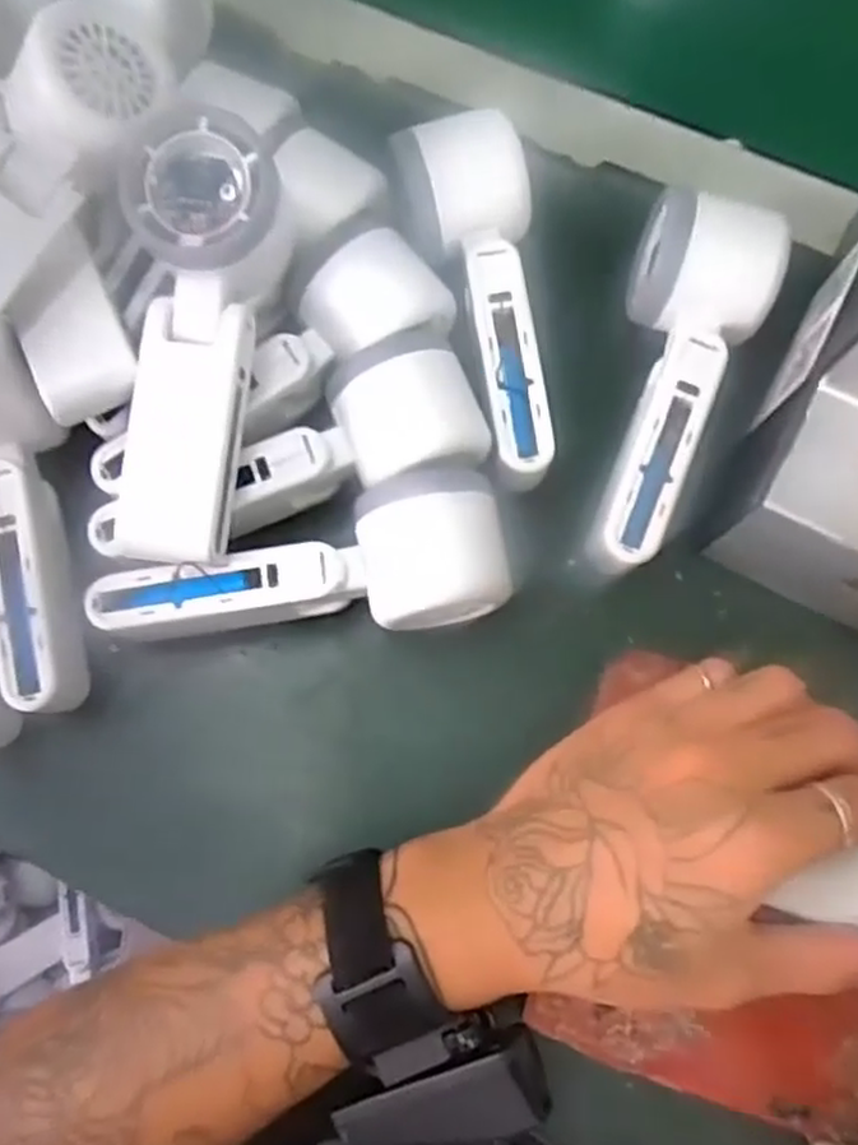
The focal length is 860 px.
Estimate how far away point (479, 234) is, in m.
0.344
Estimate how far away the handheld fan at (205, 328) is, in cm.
34.2
